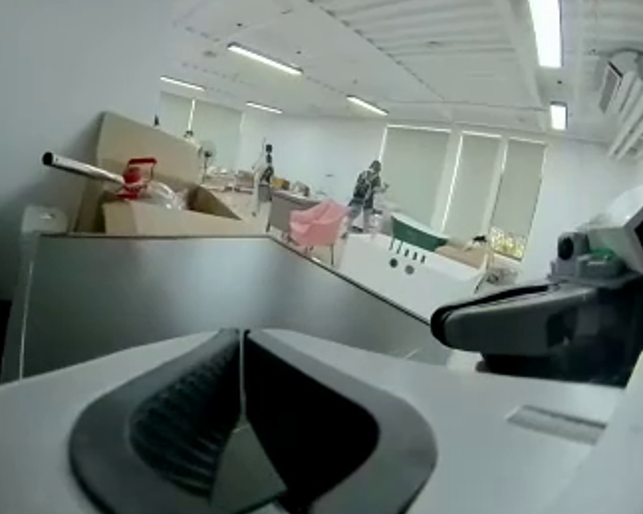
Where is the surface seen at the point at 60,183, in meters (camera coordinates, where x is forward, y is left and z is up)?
(1.033, 1.211, 0.294)

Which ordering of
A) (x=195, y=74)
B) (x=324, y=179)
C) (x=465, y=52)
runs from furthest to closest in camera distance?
1. (x=324, y=179)
2. (x=195, y=74)
3. (x=465, y=52)

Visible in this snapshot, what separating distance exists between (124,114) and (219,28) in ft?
9.484

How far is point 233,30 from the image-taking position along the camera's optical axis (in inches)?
116.68

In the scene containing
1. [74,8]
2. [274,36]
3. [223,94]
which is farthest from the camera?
[223,94]

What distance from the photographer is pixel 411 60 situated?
10.841 feet

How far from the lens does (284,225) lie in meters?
5.145

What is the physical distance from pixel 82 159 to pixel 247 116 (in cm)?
494.1

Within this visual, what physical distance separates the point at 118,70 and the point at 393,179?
225.42 inches

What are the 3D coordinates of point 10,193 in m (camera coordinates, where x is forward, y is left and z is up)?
(0.859, 1.358, 0.208)

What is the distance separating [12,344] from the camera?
20.0cm

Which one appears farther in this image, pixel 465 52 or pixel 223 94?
pixel 223 94

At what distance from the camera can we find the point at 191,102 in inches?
184.36

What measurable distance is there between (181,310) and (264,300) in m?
0.141

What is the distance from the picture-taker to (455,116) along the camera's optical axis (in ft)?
16.576

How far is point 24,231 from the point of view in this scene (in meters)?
0.679

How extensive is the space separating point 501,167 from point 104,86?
6.129 metres

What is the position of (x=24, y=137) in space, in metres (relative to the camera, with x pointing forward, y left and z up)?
(0.814, 1.266, 0.460)

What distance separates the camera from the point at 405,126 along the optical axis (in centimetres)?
584.7

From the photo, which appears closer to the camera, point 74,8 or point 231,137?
point 74,8

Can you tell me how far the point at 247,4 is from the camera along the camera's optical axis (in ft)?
7.678

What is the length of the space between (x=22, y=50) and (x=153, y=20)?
676 millimetres

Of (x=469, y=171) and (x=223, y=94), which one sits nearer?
(x=223, y=94)
